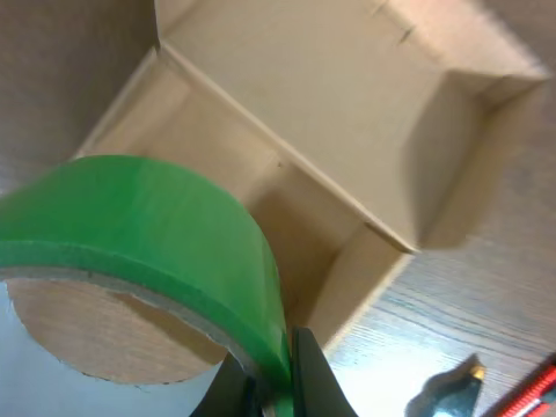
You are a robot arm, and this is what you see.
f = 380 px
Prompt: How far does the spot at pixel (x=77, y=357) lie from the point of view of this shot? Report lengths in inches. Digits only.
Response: 13.5

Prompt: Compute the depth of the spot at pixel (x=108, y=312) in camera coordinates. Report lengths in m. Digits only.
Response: 0.337

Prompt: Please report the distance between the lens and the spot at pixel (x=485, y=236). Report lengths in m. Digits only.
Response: 0.331

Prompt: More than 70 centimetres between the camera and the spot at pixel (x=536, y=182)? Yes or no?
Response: no

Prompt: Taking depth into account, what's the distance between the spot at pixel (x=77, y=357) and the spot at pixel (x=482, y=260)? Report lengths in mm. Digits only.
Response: 378

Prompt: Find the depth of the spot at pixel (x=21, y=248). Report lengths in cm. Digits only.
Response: 6.0

